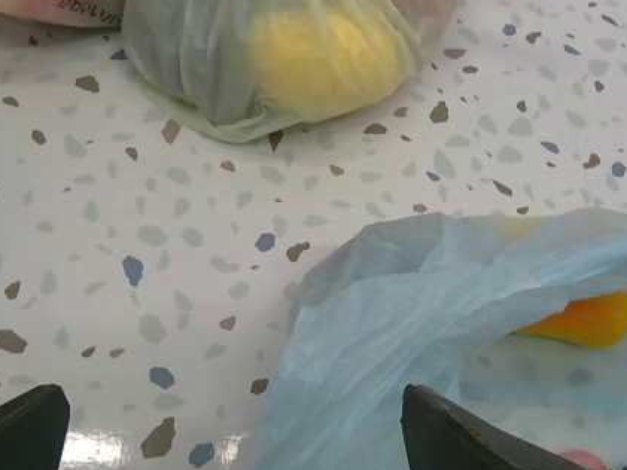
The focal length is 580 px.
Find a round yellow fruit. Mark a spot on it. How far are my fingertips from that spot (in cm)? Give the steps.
Where the fingertips would meet: at (232, 398), depth ≈ 14.8 cm
Round yellow fruit: at (325, 66), depth ≈ 35.2 cm
Forward = object depth - fingertip depth = 35.2 - 14.8 = 20.4 cm
Right of the fingertips ≈ 4.5 cm
Down from the fingertips ≈ -16.8 cm
Total distance = sqrt(forward^2 + right^2 + down^2) = sqrt(20.4^2 + 4.5^2 + (-16.8)^2) = 26.8 cm
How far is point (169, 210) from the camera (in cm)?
38.9
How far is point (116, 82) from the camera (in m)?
0.43
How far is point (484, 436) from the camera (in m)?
0.11
